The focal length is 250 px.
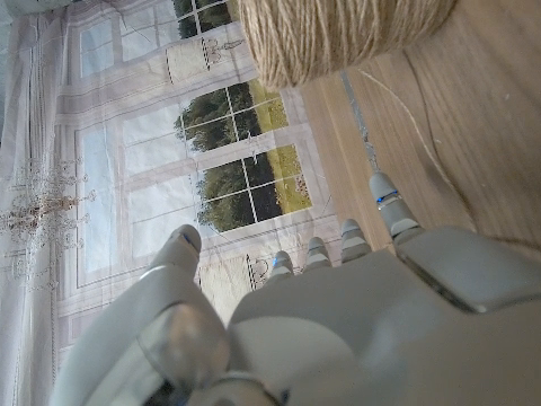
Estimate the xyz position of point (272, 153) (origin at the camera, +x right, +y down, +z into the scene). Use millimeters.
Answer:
(2, -104, 587)

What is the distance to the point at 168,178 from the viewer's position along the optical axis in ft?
1.943

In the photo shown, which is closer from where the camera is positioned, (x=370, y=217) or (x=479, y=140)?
(x=479, y=140)

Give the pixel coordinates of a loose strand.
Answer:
(415,123)

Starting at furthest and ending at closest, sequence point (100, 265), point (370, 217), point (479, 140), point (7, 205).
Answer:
point (7, 205) → point (100, 265) → point (370, 217) → point (479, 140)

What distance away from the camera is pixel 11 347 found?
51.3cm

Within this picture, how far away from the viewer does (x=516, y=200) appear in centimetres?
13.0

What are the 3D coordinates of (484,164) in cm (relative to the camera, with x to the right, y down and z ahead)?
(11.7, -1.9, 14.4)

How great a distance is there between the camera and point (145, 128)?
641mm

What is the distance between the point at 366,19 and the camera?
13.2cm

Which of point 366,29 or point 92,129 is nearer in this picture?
point 366,29

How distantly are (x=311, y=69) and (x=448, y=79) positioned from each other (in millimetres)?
82

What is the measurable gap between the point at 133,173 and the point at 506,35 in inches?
25.99

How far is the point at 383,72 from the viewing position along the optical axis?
0.224 meters

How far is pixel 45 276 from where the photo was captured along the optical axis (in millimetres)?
542

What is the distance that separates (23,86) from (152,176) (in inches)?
21.47

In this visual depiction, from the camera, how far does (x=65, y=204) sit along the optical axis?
0.601 m

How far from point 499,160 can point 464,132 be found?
2.6 centimetres
